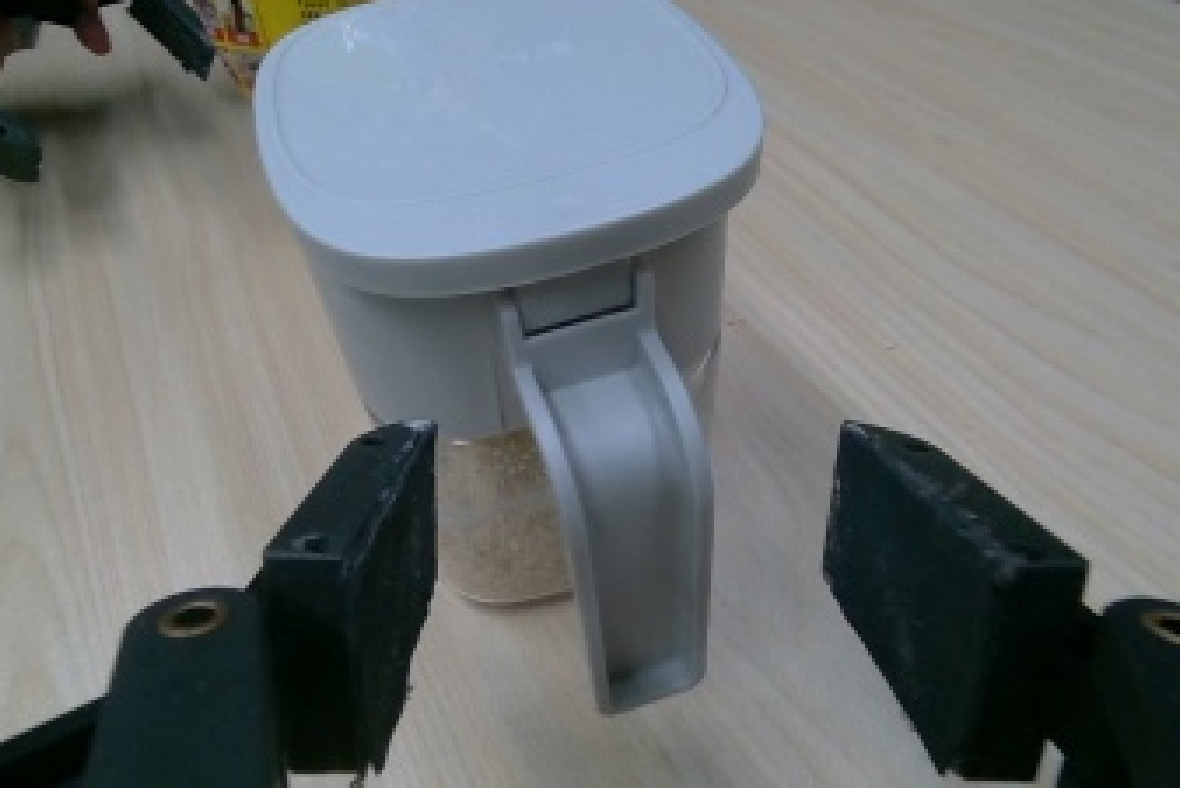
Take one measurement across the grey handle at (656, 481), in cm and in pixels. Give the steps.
Real size ≈ 2.3 cm
Edges: (561, 507), (710, 468)
Size in pixels = √((710 - 561)² + (507 - 468)²) = 154 px
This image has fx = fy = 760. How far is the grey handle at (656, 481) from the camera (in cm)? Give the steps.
Distance from the camera = focal length × real size / size in pixels = 760 × 2.3 / 154 = 11.4 cm
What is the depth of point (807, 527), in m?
0.195
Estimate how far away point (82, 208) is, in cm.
32.0
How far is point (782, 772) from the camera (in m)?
0.158
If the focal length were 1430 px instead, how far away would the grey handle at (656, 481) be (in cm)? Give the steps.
Distance from the camera = focal length × real size / size in pixels = 1430 × 2.3 / 154 = 21.4 cm
